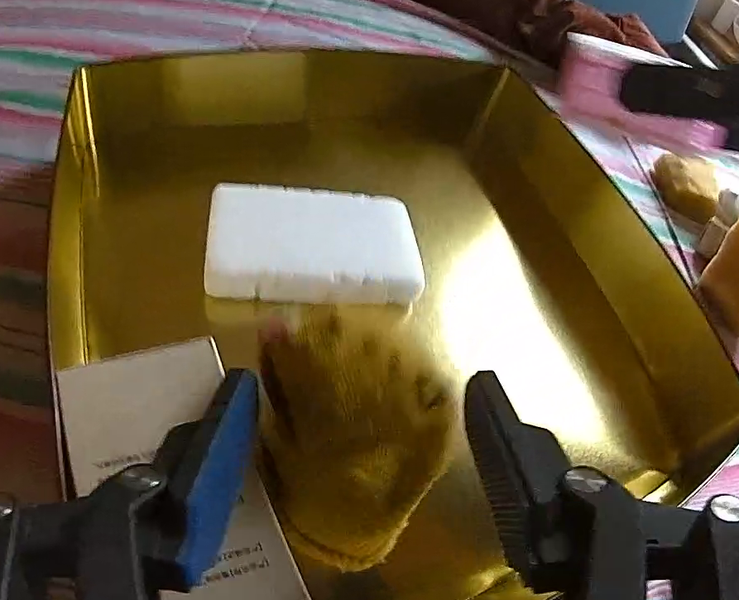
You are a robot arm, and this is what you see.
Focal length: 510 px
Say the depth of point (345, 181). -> Around 28.1cm.
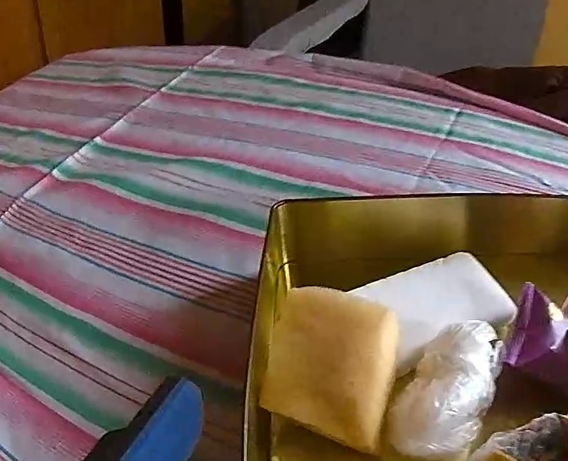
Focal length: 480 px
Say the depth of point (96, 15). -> Around 89.8cm.
